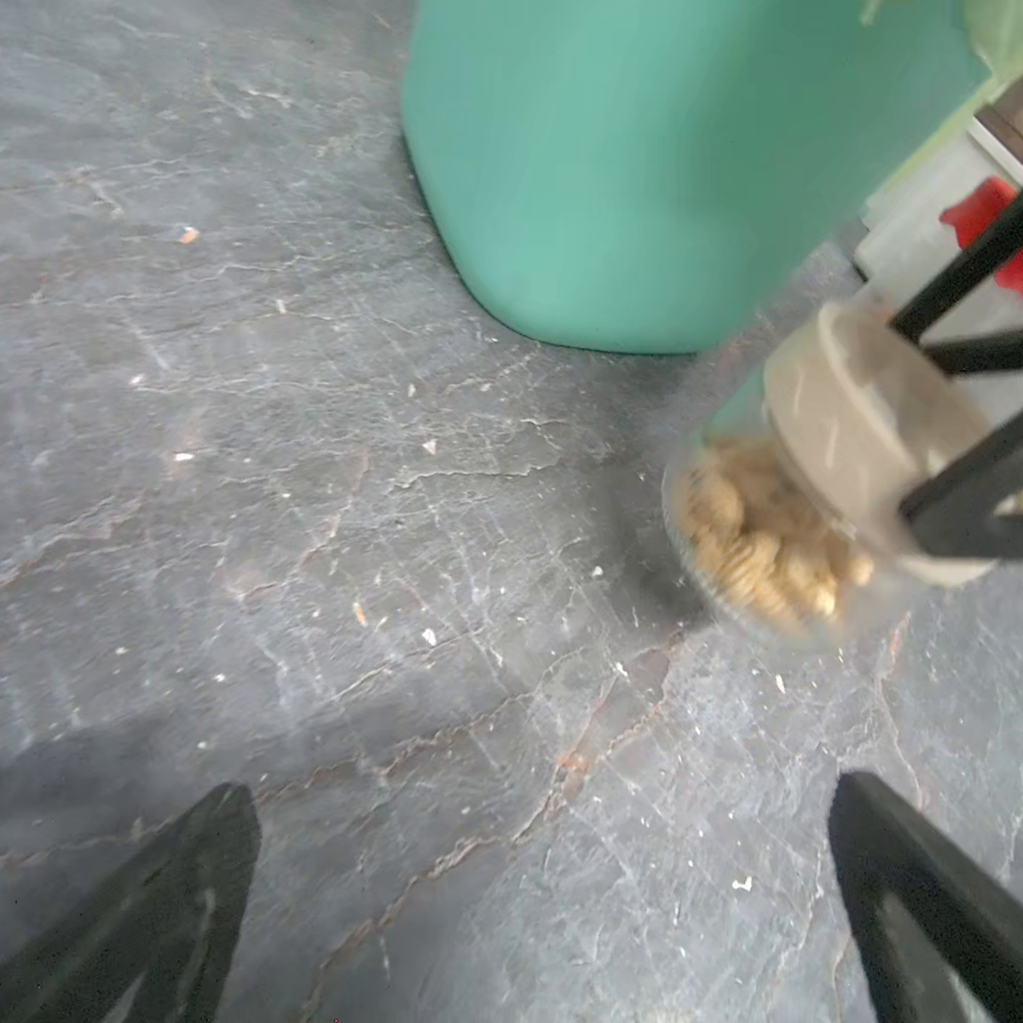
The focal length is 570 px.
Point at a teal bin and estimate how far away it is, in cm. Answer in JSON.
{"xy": [645, 147], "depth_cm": 19.0}
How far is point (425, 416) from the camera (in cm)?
21.1
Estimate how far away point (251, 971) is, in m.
0.116
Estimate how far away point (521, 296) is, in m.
0.243
